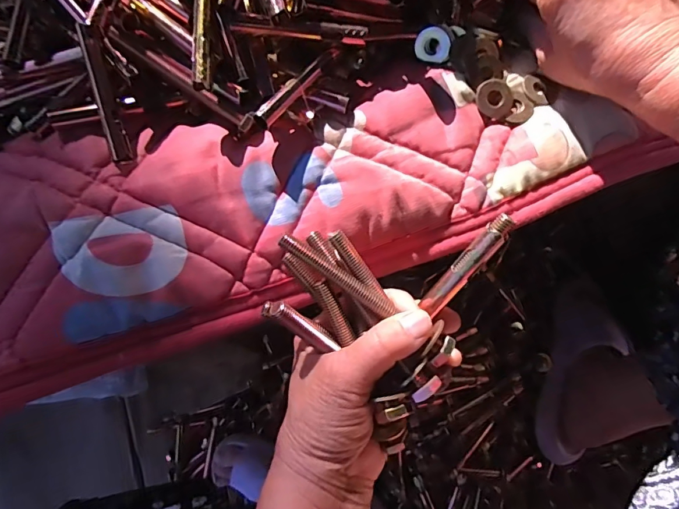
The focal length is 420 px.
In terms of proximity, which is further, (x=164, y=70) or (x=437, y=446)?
(x=437, y=446)

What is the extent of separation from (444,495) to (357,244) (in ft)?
1.367

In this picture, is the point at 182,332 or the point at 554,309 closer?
the point at 182,332

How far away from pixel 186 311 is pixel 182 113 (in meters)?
0.128

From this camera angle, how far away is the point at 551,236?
68.1 centimetres

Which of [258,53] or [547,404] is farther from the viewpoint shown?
[547,404]

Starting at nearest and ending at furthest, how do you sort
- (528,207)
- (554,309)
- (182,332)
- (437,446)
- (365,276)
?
(365,276)
(182,332)
(528,207)
(437,446)
(554,309)

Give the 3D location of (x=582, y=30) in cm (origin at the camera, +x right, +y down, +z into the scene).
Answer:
(14.0, -13.0, 24.2)

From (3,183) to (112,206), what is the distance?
0.064 metres

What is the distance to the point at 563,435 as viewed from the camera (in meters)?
0.515

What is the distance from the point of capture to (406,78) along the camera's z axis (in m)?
0.282

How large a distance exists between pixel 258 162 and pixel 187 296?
92 mm

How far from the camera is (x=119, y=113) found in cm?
25.8

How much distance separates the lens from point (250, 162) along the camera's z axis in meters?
0.257

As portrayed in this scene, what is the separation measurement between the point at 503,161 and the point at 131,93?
0.797 feet

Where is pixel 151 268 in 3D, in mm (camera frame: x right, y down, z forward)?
(-109, 8, 243)

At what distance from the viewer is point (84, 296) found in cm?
23.0

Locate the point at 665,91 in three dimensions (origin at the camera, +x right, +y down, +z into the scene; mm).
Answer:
(175, -87, 225)

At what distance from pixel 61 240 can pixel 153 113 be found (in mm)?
97

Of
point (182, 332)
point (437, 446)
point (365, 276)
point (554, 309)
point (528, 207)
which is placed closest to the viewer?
point (365, 276)

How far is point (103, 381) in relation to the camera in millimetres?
565

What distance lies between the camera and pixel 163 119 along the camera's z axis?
0.891 feet

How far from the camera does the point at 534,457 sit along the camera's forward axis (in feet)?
1.781
